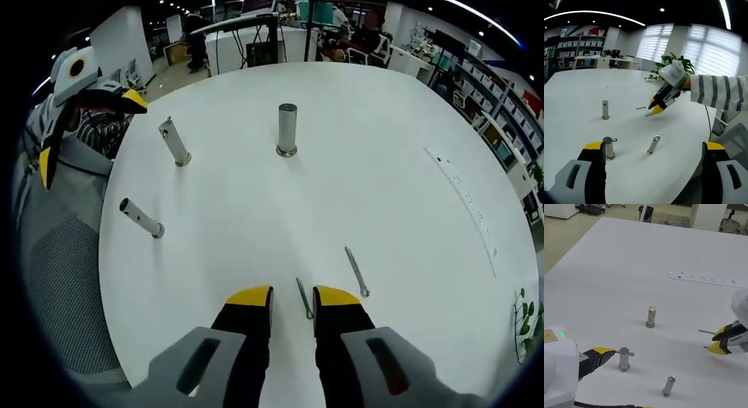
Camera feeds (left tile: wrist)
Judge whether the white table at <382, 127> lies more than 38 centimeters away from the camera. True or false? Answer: false
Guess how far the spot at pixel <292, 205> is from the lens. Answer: 18.4 centimeters
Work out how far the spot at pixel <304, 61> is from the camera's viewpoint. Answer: 135.1 centimeters
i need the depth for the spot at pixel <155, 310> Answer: 12.6 centimeters
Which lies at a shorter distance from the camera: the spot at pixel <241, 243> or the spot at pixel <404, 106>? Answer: the spot at pixel <241, 243>
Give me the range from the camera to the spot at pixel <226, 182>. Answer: 19.9 centimeters
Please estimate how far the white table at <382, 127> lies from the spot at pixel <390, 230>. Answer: 19.7 centimeters
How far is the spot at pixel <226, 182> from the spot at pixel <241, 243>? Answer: 7.5 centimeters
